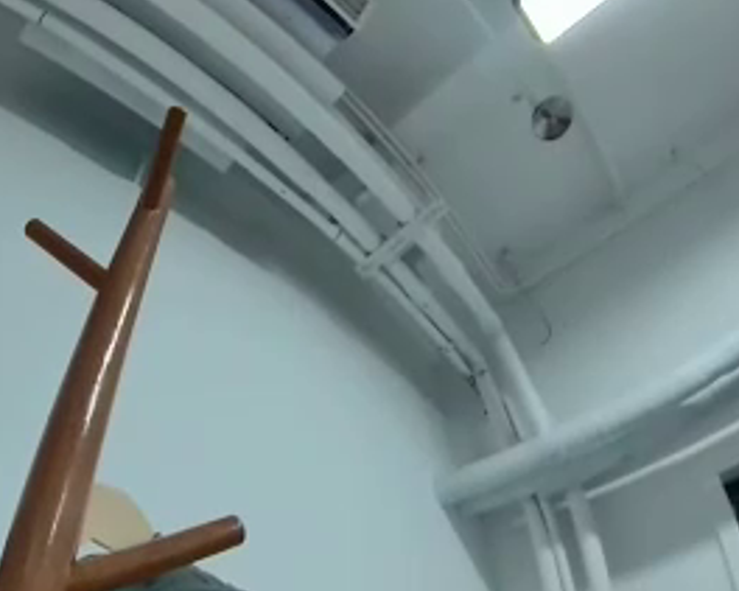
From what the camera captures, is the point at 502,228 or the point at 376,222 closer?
the point at 376,222

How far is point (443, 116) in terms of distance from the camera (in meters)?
1.862

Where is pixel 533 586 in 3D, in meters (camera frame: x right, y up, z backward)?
(0.764, -1.117, -1.546)

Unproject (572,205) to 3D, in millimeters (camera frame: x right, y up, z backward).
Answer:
(1011, 463, -2237)

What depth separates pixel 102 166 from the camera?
44.54 inches

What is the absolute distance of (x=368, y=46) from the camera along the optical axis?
160.5 centimetres

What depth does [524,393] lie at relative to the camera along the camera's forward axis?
1.688m

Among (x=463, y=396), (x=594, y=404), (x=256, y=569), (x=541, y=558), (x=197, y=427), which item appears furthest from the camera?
(x=463, y=396)

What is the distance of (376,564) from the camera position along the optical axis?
1057 millimetres

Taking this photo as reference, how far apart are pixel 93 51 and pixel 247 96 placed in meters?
0.468

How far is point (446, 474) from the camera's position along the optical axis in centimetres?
177.7

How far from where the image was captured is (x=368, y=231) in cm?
159.2

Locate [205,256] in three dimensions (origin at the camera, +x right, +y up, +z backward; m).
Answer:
(-0.490, 0.138, -1.267)

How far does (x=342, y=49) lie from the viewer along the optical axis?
158.1cm

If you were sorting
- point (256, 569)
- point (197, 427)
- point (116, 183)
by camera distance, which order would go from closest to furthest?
point (256, 569), point (197, 427), point (116, 183)

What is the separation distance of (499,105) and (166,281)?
1.563 metres

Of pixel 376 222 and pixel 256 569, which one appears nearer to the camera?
pixel 256 569

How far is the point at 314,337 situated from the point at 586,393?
1172 mm

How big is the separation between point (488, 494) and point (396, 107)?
1532 mm

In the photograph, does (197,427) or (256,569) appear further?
(197,427)

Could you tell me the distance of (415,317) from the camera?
1845 mm

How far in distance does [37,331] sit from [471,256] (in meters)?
1.874

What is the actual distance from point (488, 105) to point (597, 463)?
1.440 metres
